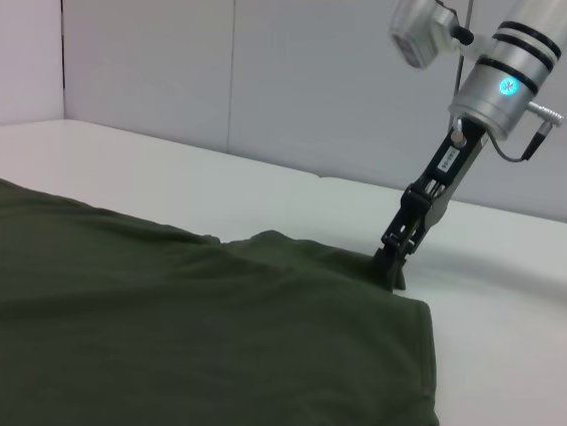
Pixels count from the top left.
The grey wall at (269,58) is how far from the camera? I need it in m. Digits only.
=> 0.969
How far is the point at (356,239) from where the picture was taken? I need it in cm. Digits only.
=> 69.6
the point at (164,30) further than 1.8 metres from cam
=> No
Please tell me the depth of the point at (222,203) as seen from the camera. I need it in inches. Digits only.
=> 30.6
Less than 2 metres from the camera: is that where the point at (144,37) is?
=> Yes
